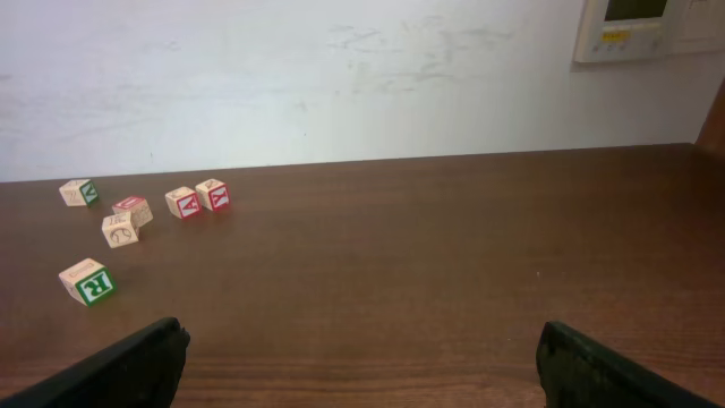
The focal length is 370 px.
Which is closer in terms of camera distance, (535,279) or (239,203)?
(535,279)

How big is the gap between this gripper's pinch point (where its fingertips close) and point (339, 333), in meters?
0.23

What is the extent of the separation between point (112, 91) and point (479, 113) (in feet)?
1.90

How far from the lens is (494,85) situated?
0.57 meters

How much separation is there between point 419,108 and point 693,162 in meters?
0.42

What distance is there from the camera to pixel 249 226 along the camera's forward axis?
468 millimetres

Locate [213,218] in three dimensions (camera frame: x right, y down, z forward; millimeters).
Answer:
(-195, 21, 491)

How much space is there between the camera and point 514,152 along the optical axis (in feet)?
2.05

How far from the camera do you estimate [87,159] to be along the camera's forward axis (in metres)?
0.62

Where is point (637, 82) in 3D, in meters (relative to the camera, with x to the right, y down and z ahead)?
(0.432, -0.187, 0.566)

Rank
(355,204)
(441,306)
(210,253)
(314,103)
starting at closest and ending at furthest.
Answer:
(441,306)
(210,253)
(355,204)
(314,103)

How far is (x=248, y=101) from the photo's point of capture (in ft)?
1.90

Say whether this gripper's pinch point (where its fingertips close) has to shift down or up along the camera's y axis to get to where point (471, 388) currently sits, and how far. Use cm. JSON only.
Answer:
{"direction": "down", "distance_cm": 9.7}

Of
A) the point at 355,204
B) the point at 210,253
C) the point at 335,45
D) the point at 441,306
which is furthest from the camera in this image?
the point at 335,45

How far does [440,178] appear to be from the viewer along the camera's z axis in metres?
0.55

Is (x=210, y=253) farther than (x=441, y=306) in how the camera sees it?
Yes

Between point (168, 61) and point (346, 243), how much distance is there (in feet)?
1.29

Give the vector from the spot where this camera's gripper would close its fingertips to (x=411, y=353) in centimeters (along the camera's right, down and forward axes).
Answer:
(4.1, 8.3, 19.3)

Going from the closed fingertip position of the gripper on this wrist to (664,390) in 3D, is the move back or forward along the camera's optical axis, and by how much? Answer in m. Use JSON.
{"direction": "back", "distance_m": 0.034}

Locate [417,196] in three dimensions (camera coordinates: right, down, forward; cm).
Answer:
(8.0, -0.8, 50.8)

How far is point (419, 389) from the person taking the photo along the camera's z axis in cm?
26.1

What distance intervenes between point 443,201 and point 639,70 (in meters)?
0.38

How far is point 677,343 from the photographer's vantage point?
0.28 meters

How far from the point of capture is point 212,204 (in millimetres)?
504

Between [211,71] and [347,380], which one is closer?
[347,380]

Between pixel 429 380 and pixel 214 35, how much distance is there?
525 mm

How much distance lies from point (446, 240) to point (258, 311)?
0.21 m
